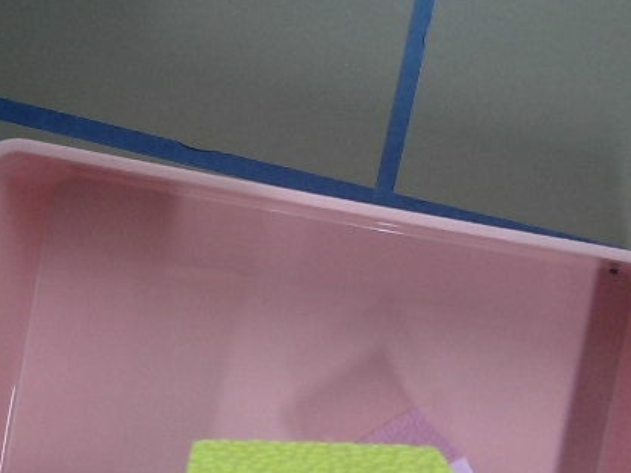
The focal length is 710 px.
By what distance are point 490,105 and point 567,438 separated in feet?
0.600

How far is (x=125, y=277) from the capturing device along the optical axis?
1.092 ft

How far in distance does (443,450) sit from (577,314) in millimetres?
101

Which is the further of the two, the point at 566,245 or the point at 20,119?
the point at 20,119

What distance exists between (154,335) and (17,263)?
0.080 m

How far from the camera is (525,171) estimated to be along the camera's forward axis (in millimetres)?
372

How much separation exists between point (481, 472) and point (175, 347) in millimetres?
175

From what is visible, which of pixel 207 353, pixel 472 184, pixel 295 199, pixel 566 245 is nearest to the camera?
pixel 295 199

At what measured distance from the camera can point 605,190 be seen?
383 millimetres

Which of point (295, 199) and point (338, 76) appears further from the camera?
point (338, 76)

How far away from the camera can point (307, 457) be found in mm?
134

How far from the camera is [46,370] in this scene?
33.0cm

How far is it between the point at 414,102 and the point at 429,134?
0.018 m

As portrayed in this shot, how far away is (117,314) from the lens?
1.096 ft

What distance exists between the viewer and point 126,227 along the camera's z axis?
1.085 feet

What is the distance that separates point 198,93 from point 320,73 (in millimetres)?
60

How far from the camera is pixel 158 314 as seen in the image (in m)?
0.338

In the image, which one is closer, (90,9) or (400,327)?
(90,9)

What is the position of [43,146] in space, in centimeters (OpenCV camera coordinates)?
(-8.9, -2.9, 22.5)

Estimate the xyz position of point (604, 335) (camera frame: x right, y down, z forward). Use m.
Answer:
(0.154, 0.053, 0.389)

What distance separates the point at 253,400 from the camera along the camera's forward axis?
352 millimetres

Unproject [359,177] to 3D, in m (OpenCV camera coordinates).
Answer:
(0.022, -0.030, 0.355)

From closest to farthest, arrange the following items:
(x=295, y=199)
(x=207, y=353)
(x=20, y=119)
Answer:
(x=295, y=199) < (x=20, y=119) < (x=207, y=353)
